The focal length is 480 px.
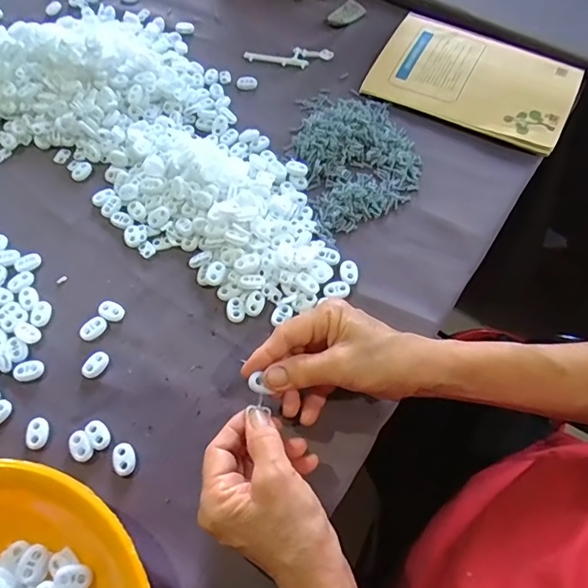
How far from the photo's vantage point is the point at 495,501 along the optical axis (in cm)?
32.9

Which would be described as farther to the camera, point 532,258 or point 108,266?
point 532,258

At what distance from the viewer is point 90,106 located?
1.639ft

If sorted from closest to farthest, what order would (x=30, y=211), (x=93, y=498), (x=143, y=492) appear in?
(x=93, y=498) → (x=143, y=492) → (x=30, y=211)

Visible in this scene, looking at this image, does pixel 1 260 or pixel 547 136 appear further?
pixel 547 136

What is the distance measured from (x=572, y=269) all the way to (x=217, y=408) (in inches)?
24.38

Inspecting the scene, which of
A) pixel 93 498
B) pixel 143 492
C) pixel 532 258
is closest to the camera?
pixel 93 498

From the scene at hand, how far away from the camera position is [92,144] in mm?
495

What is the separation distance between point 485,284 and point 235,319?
566mm

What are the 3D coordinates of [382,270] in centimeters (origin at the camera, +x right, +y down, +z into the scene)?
(7.9, -2.1, 42.9)

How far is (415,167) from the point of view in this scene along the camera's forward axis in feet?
1.575

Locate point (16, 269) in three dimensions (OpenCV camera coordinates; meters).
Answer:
(-0.248, -0.022, 0.430)

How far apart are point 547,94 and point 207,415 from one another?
0.466 metres

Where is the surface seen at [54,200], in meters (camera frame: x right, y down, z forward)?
(-0.234, -0.091, 0.468)

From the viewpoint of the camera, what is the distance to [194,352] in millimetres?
390

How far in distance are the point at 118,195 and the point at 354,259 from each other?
23.5 centimetres

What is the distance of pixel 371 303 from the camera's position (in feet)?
1.354

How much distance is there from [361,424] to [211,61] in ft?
1.479

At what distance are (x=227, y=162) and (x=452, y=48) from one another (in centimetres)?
29.3

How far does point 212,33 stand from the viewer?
600mm

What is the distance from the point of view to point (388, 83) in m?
0.531

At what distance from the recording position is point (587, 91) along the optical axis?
551 mm

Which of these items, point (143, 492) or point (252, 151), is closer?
point (143, 492)
